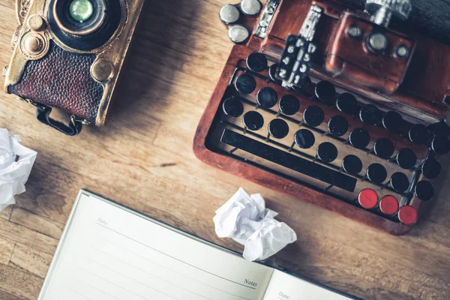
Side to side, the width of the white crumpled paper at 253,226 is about five centimetres.
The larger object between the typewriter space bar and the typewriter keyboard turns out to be the typewriter keyboard.
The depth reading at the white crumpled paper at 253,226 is forty-four centimetres.
